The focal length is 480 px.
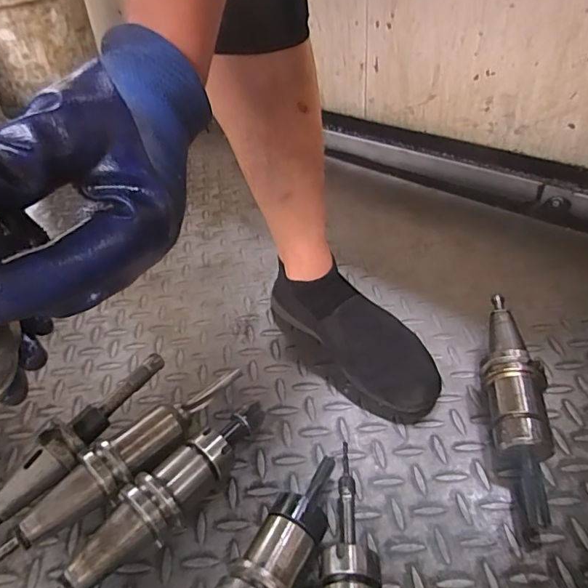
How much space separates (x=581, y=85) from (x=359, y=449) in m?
0.551

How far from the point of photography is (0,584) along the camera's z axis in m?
0.410

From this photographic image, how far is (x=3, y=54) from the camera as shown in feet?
2.962

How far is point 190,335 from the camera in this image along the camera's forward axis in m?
0.622

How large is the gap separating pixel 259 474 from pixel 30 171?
0.384 metres

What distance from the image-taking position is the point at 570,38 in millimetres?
625

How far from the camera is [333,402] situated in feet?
1.778

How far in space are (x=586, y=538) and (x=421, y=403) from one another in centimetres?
17.2

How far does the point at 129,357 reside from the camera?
605 millimetres

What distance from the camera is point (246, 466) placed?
484 millimetres

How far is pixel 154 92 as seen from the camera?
208mm

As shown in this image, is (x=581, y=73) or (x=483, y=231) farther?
(x=483, y=231)

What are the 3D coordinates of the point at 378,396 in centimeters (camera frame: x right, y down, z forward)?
(8.9, 10.9, 51.9)

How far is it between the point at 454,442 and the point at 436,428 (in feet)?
0.073

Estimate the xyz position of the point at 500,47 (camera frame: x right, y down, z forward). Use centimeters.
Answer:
(28.4, -34.0, 67.9)

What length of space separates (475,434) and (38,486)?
0.432m

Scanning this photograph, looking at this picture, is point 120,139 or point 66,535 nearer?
point 120,139

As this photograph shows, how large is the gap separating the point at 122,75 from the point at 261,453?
39.1cm

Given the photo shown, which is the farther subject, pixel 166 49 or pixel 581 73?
pixel 581 73

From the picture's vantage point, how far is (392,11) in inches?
29.06

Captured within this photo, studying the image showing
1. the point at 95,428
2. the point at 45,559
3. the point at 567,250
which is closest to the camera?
the point at 45,559

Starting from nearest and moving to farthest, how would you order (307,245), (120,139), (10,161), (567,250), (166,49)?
1. (10,161)
2. (120,139)
3. (166,49)
4. (307,245)
5. (567,250)

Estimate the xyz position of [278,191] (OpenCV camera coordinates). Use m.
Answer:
(-0.016, -0.105, 0.494)
